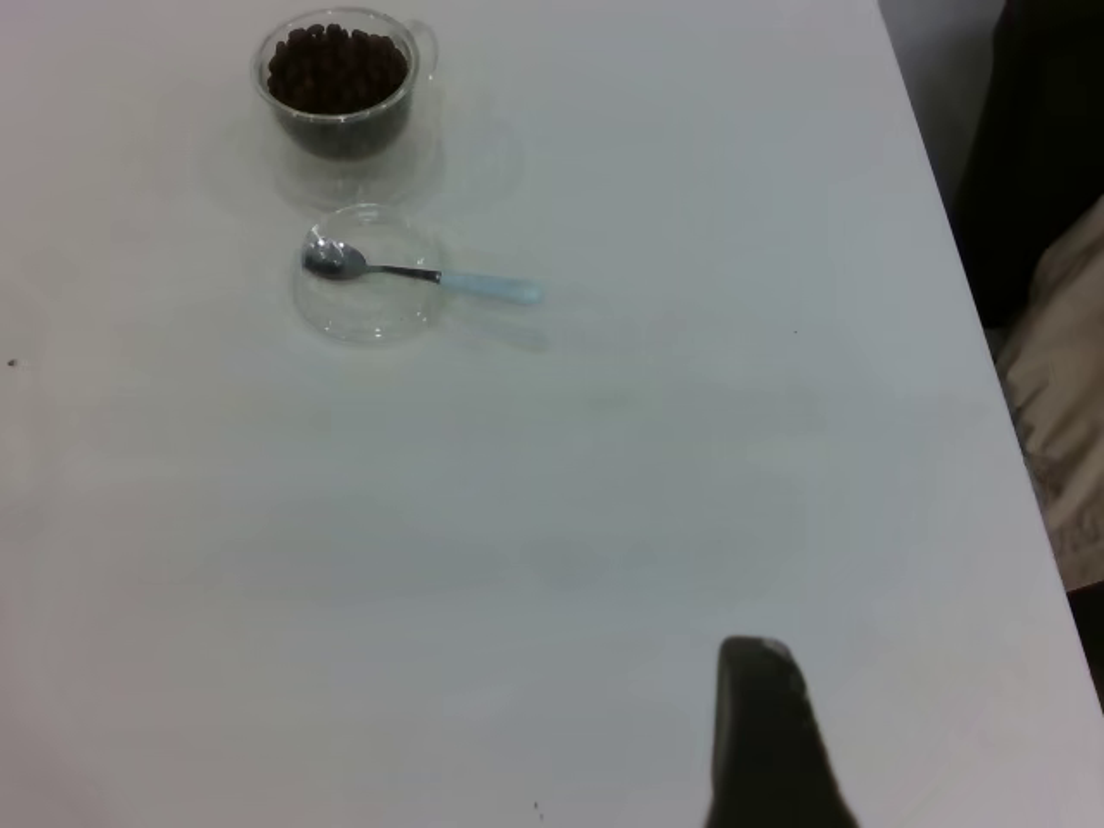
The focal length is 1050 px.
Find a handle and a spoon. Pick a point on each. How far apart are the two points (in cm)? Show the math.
Handle: pixel (520, 292), depth ≈ 57.0 cm
Spoon: pixel (332, 259), depth ≈ 57.5 cm
Offset across the image ≈ 10.4 cm
Depth offset = 57.5 - 57.0 = 0.5 cm
Distance = √(offset across the image² + depth offset²) = √(10.4² + 0.5²) = 10.4 cm
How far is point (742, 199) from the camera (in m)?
0.609
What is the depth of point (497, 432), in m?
0.527
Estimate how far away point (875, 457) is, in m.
0.525
